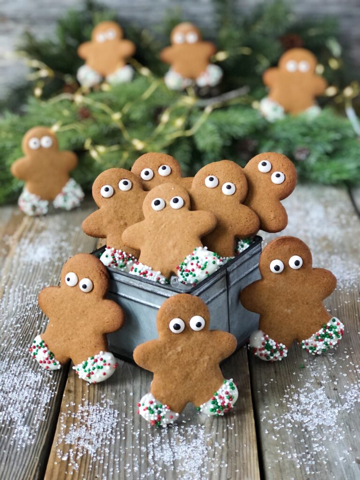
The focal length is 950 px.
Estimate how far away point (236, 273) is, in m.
0.693
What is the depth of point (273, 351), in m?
0.700
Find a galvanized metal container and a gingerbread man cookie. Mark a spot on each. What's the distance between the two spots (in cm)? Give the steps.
Galvanized metal container: pixel (207, 289), depth ≈ 66.1 cm
Gingerbread man cookie: pixel (185, 363), depth ≈ 64.4 cm
Gap in the image plane ≈ 5.1 cm
Depth gap = 66.1 - 64.4 = 1.7 cm
Distance = √(gap in the image plane² + depth gap²) = √(5.1² + 1.7²) = 5.4 cm
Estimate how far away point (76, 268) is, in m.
0.686
